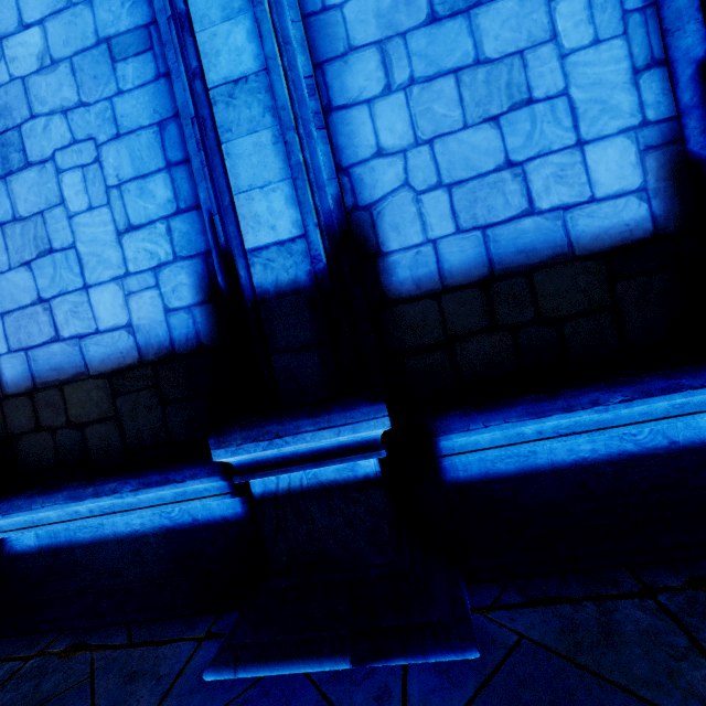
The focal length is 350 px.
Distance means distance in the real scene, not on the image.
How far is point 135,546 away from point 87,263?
2.17 meters

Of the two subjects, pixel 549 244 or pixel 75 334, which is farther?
pixel 75 334

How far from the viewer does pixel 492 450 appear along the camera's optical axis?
209 cm

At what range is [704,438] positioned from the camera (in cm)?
201

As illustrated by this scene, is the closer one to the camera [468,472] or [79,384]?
[468,472]

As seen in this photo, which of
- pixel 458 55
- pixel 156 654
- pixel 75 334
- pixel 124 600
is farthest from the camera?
pixel 75 334

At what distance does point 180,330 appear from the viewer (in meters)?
2.65

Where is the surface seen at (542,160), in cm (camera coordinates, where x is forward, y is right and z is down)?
(223, 119, -121)

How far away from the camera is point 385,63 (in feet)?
7.65

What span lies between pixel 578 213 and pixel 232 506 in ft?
9.80

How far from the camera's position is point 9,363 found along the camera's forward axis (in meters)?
2.88

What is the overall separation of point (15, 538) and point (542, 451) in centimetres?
390

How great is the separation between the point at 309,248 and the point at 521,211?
138cm

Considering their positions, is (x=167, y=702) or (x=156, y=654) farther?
(x=156, y=654)

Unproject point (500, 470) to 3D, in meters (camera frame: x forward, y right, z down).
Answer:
(2.18, 0.91, 0.73)

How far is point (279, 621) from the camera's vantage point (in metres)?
1.87

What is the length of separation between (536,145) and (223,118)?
1.95 meters

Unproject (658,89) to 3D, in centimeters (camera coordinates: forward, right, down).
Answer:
(212, 183, -158)

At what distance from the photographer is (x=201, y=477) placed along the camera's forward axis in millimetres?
2311

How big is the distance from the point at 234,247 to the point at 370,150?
113cm

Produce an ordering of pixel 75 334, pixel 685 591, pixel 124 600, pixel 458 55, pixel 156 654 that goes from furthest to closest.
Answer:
pixel 75 334
pixel 124 600
pixel 458 55
pixel 156 654
pixel 685 591

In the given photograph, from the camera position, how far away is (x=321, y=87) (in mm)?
2398

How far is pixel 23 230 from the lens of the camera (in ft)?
9.18
